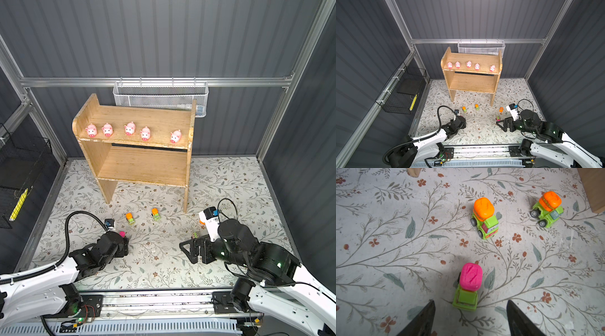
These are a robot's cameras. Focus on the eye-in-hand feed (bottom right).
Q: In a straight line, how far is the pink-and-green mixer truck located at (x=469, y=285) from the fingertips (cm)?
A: 1.8
